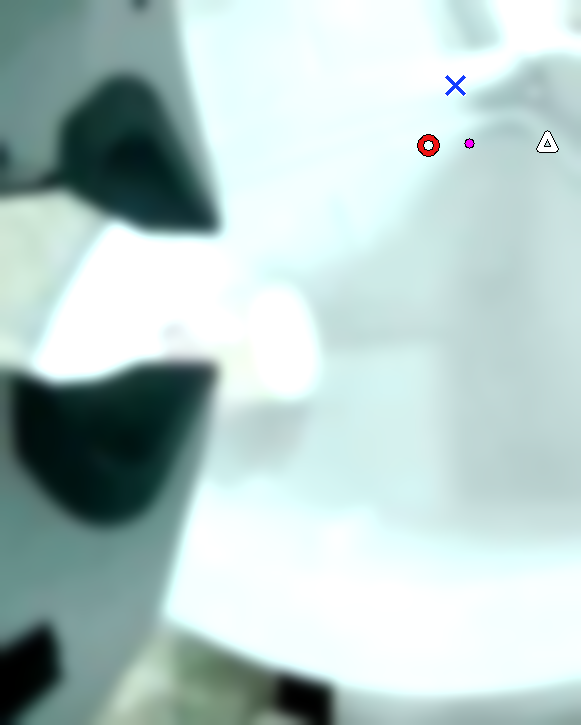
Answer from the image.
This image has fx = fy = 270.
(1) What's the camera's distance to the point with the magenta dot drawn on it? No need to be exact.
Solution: Approximately 12 centimetres.
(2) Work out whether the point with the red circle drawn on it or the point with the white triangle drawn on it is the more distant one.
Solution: The point with the red circle drawn on it.
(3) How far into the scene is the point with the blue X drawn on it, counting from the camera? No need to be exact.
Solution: Approximately 10 centimetres.
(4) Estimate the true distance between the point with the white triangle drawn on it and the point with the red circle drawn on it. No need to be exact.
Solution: Approximately 8 centimetres.
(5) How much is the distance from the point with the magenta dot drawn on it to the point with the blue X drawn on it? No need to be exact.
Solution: Approximately 5 centimetres.
